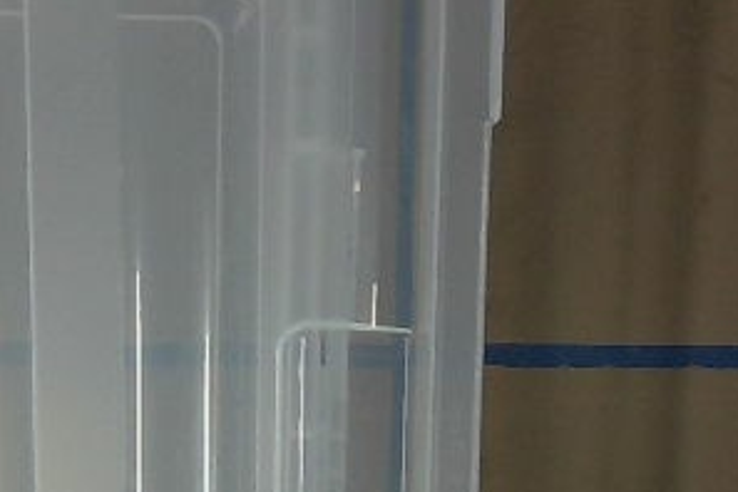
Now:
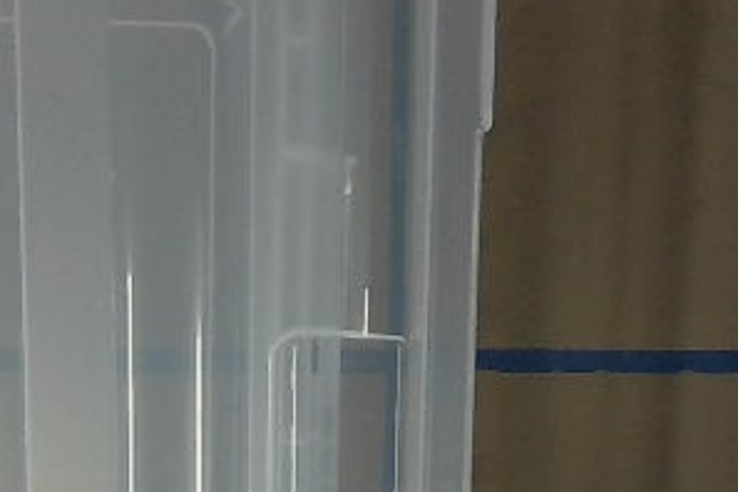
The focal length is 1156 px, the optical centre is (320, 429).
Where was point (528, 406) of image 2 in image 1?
[534, 401]
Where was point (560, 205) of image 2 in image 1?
[567, 200]
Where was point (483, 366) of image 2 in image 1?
[490, 360]
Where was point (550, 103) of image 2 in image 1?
[557, 98]
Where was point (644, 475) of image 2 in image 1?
[650, 471]
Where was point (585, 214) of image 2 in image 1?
[592, 210]
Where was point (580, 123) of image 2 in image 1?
[587, 118]
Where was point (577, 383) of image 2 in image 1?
[584, 379]
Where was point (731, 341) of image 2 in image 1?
out of view
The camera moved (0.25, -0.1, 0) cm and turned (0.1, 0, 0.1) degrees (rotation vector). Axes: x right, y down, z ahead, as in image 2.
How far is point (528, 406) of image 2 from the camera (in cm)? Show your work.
Match in image 1: (534, 401)
Lens distortion: small
With the camera's turn undone = (534, 401) rotated by (-0.1, 0, -0.1) degrees = (534, 403)
Parallax in x = 534 - 528 = 6 px, too small to triangulate
Estimated depth: about 48.9 cm
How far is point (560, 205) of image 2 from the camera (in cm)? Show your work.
Match in image 1: (567, 200)
Lens distortion: small
With the camera's turn undone = (567, 200) rotated by (-0.1, 0, -0.1) degrees = (567, 202)
Parallax in x = 567 - 560 = 7 px, too small to triangulate
Estimated depth: about 47.6 cm
